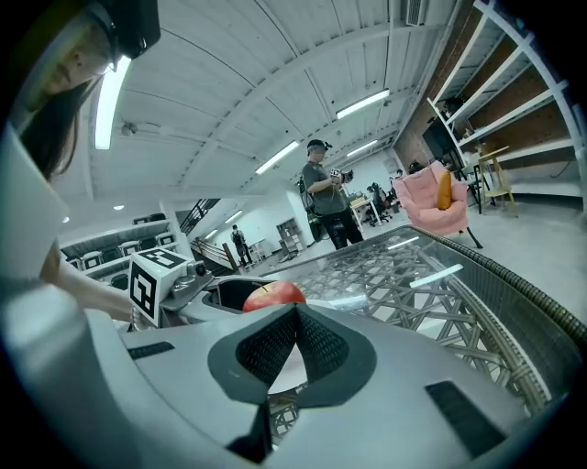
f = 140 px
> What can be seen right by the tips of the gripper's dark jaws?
A red and yellow fruit that looks like an apple is right by the tips.
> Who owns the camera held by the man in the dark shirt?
The photo can't show who owns it, so I can't tell.
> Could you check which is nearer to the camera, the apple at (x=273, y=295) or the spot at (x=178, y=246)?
the apple at (x=273, y=295)
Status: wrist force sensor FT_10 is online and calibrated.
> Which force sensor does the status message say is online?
FT_10
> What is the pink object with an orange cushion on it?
It is an armchair.
